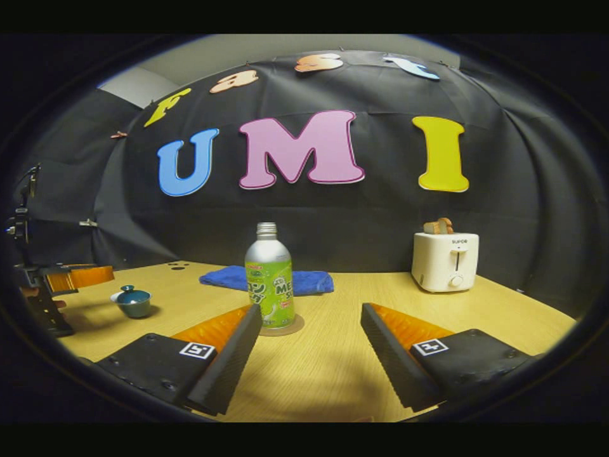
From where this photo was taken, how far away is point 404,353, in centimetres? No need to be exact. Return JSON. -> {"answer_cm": 6}
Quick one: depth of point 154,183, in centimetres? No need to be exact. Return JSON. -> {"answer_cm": 57}
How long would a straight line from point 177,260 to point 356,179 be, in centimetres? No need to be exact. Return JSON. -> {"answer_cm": 69}
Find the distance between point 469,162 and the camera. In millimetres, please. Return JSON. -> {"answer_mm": 449}
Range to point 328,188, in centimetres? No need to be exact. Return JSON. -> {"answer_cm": 55}
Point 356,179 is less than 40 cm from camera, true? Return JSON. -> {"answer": false}
